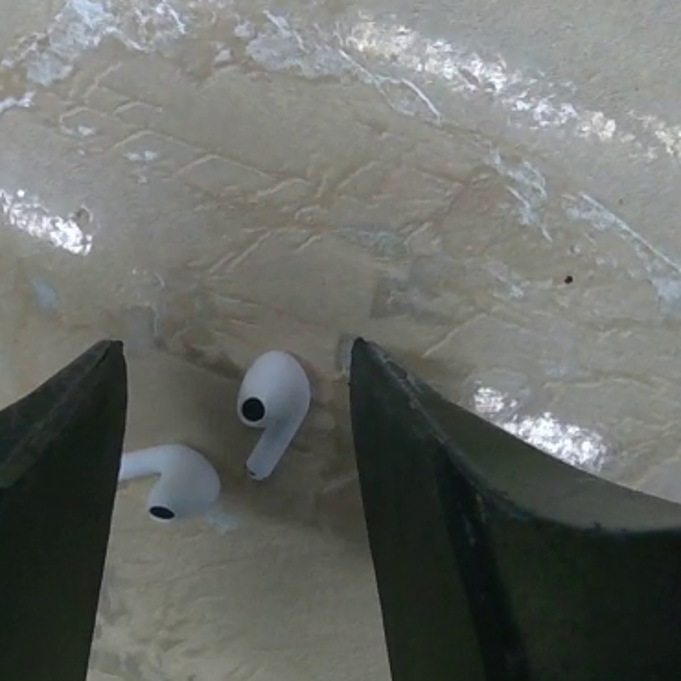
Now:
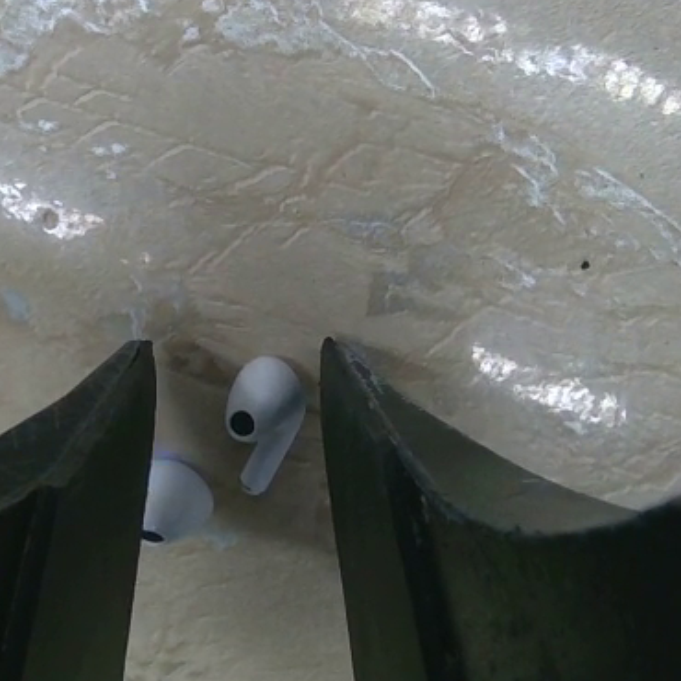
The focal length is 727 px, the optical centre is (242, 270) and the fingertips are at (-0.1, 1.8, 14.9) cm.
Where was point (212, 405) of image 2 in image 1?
[223, 394]
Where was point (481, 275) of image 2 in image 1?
[475, 284]
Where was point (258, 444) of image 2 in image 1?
[265, 432]
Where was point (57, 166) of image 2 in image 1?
[93, 168]
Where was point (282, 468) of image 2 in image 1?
[285, 456]
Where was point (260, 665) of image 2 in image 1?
[254, 644]
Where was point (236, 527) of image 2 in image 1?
[238, 511]
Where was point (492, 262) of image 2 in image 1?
[485, 273]
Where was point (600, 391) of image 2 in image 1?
[579, 395]
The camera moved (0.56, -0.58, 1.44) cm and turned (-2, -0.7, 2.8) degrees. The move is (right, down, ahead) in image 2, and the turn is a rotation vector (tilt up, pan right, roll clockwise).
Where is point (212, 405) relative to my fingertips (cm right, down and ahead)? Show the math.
Match in image 1: (223, 394)
Lens distortion: small
Without the rotation = (223, 394) rotated by (2, 0.7, -2.8) degrees = (237, 369)
Parallax in y = 369 - 405 = -36 px
Pixels from centre = 369 - 270 = 99 px
Depth = (focal length * move down - pixels from centre * move ahead) / parallax = (727 * (-0.58) - 99 * 1.44) / (-36) = (-421.66 - 142.56) / (-36) = -564.22 / (-36) = 15.7 cm
Right of the camera = (x - centre x) * depth / focal length = (212 - 242) * 15.7 / 727 = -0.6 cm
Down from the camera = (y - centre y) * depth / focal length = (405 - 270) * 15.7 / 727 = 2.9 cm
From the fingertips = (right, down, depth) - fingertips = (-0.6, 2.9, 15.7) - (-0.1, 1.8, 14.9) = (-0.5, 1.1, 0.8) cm
Would the fingertips close on that exact spot? maybe
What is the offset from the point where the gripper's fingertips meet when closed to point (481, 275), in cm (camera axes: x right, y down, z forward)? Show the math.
Match in image 1: (475, 284)
Lens distortion: small
Without the rotation = (475, 284) rotated by (2, 0.7, -2.8) degrees = (485, 247)
Parallax in y = 247 - 275 = -28 px
Pixels from centre = 247 - 270 = -23 px
Depth = (focal length * move down - pixels from centre * move ahead) / parallax = (727 * (-0.58) - (-23) * 1.44) / (-28) = (-421.66 - (-33.12)) / (-28) = -388.54 / (-28) = 13.9 cm
Right of the camera = (x - centre x) * depth / focal length = (481 - 242) * 13.9 / 727 = 4.6 cm
Down from the camera = (y - centre y) * depth / focal length = (275 - 270) * 13.9 / 727 = 0.1 cm
From the fingertips = (right, down, depth) - fingertips = (4.6, 0.1, 13.9) - (-0.1, 1.8, 14.9) = (4.7, -1.7, -1.0) cm
Would the fingertips close on that exact spot? no
